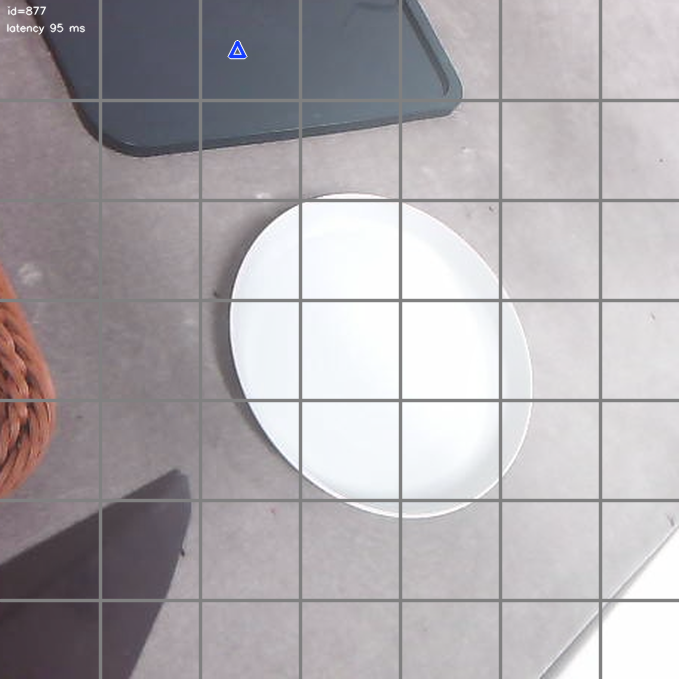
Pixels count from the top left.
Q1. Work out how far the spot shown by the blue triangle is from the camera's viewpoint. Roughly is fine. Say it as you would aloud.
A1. Sixteen inches.

